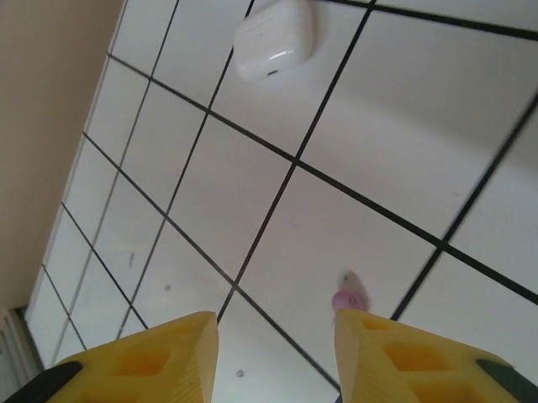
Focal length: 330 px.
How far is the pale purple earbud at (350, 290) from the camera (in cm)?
18.1
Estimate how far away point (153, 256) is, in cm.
30.5
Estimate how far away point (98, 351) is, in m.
0.068
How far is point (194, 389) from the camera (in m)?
0.068
